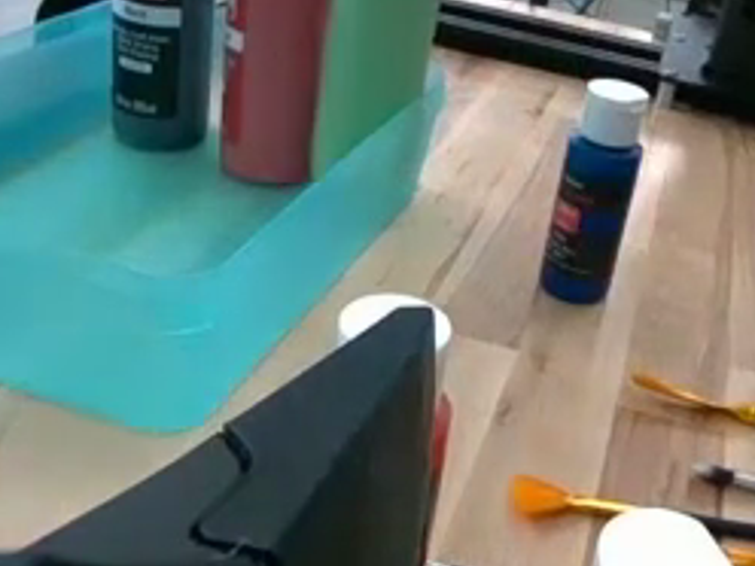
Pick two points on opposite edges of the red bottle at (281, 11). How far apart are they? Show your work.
True span ≈ 4.6 cm
Edge pixels: (230, 9), (327, 14)
Span in pixels = sqrt((327 - 230)^2 + (14 - 9)^2) = 97 px
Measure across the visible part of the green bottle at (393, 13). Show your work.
True span ≈ 4.7 cm
Edge pixels: (332, 6), (432, 19)
Span in pixels = sqrt((432 - 332)^2 + (19 - 6)^2) = 101 px
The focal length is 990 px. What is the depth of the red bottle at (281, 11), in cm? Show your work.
Depth = focal length * true span / span in pixels = 990 * 4.6 / 97 = 46.9 cm
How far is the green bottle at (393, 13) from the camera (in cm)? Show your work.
Depth = focal length * true span / span in pixels = 990 * 4.7 / 101 = 46.1 cm
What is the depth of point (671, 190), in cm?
60.3
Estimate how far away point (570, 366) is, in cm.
42.4
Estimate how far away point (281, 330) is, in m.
0.395
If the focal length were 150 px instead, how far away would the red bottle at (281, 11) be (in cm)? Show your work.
Depth = focal length * true span / span in pixels = 150 * 4.6 / 97 = 7.1 cm
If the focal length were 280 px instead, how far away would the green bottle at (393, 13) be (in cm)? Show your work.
Depth = focal length * true span / span in pixels = 280 * 4.7 / 101 = 13.0 cm
